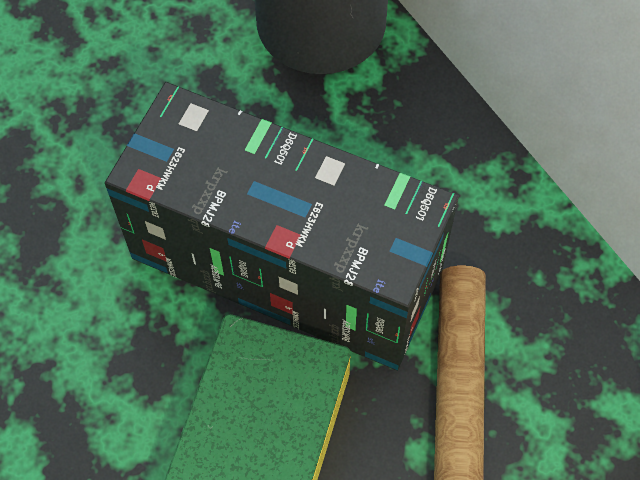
How far back from the lens is the box seen at (282, 223)?
A. 1201 millimetres
B. 259 millimetres
C. 558 millimetres
D. 120 millimetres
C

What depth does the camera see point (64, 441) at?
A. 606 millimetres
B. 311 millimetres
C. 160 millimetres
D. 1180 millimetres
A

How far is point (330, 132) from where the picture was taken?
A. 687 millimetres
B. 1399 millimetres
C. 980 millimetres
A

What's the depth to point (632, 66)?
A. 785 millimetres
B. 370 millimetres
C. 539 millimetres
C

What's the distance between point (64, 441) and the box seen at (282, 223)?
A. 275 millimetres
B. 446 millimetres
C. 170 millimetres
D. 105 millimetres
C

Does point (319, 318) fall at a range of less than 300 millimetres from the camera?
A. No
B. Yes
A

I'd like the distance from the camera to point (607, 169).
A. 610 millimetres
B. 1337 millimetres
C. 279 millimetres
D. 127 millimetres
A

whats closer to the camera point (271, 257) or point (457, 227)
A. point (271, 257)
B. point (457, 227)
A

